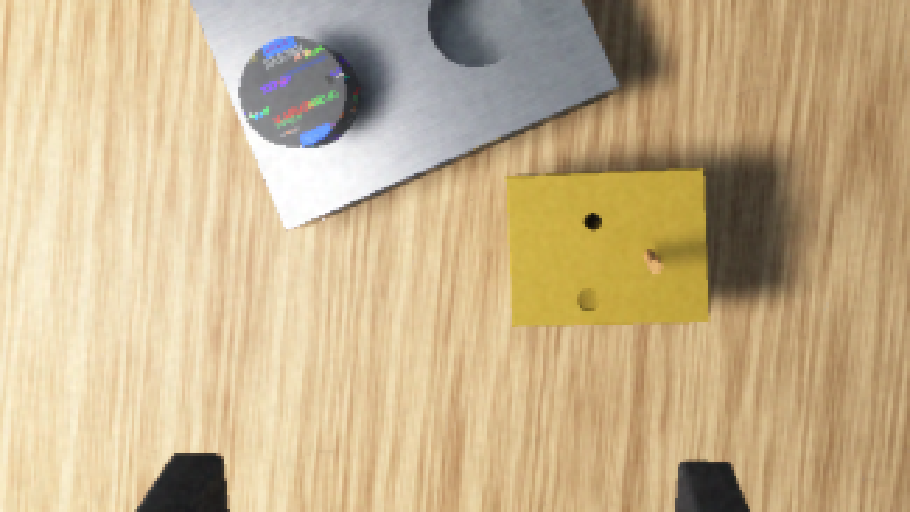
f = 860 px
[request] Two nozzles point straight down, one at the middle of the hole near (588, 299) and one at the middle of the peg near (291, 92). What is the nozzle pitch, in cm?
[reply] ~15.1 centimetres
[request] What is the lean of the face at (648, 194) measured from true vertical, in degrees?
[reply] ~90 deg
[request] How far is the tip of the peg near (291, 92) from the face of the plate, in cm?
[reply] ~2.2 centimetres
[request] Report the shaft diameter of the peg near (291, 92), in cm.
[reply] ~4.7 centimetres
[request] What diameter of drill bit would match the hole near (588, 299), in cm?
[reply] ~0.9 centimetres
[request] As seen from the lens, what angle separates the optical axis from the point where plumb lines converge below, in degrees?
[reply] ~12 deg
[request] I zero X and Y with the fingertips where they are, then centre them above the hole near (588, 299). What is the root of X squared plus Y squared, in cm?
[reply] ~2.1 centimetres
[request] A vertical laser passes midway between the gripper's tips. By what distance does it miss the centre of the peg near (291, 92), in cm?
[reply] ~13.5 centimetres
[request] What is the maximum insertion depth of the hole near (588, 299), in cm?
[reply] ~0.4 centimetres
